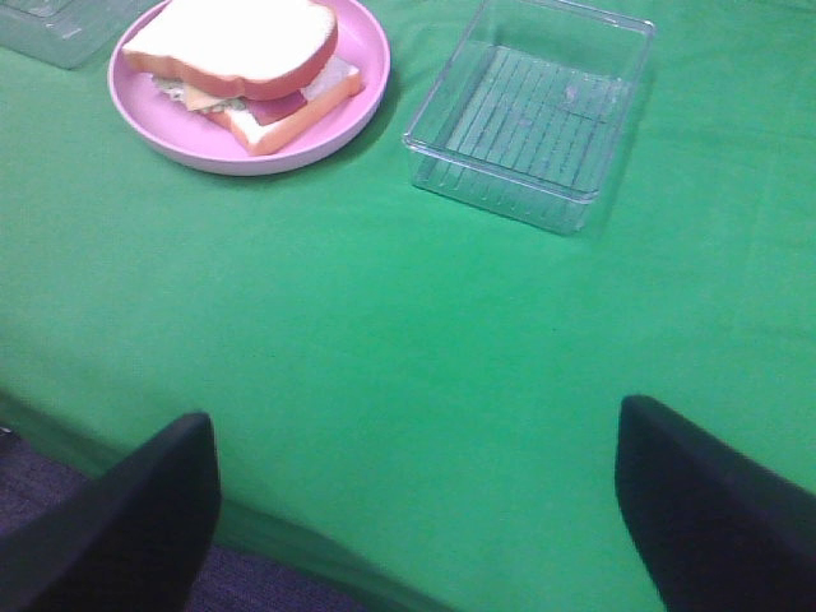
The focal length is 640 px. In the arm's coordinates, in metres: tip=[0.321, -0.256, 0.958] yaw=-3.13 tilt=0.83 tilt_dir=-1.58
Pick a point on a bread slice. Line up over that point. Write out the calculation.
Bread slice: pixel (256, 50)
Spot straight below the gripper: (387, 550)
Offset right in the image ≈ -0.096 m
Offset up in the image ≈ 0.322 m
Image right, in the arm's axes = (cos(yaw), sin(yaw)) = (cos(-3.13), sin(-3.13)) = (-1.000, -0.012)
Image up, in the arm's axes = (-sin(yaw), cos(yaw)) = (0.012, -1.000)
Move = offset right · image right + offset up · image up = -0.096 · (-1.000, -0.012) + 0.322 · (0.012, -1.000) = (0.100, -0.321) m
Target = tip + move = (0.321, -0.256) + (0.100, -0.321) = (0.421, -0.577) m
Distance to move = √(0.100² + (-0.321)²) = 0.336 m
Lined up before the move (within 0.02 m)? 0.336 ≥ 0.02, so no
